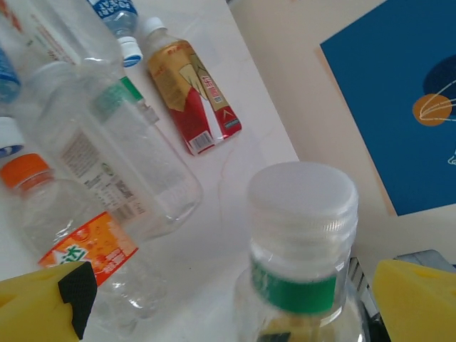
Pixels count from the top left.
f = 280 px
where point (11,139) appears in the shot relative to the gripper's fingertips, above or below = above
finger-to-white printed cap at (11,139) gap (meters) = 0.193
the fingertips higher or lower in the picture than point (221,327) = higher
